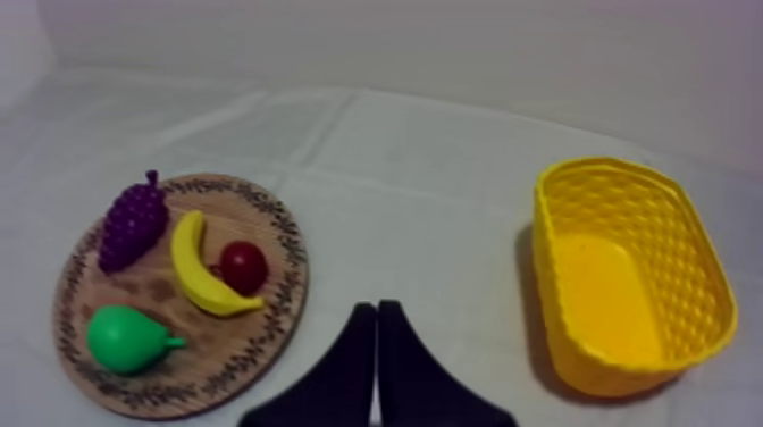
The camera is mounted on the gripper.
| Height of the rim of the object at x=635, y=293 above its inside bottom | 0.10 m |
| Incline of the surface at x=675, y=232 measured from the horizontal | 79° |
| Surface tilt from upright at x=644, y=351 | 88° |
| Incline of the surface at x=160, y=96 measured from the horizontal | 0° |
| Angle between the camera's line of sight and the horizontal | 49° |
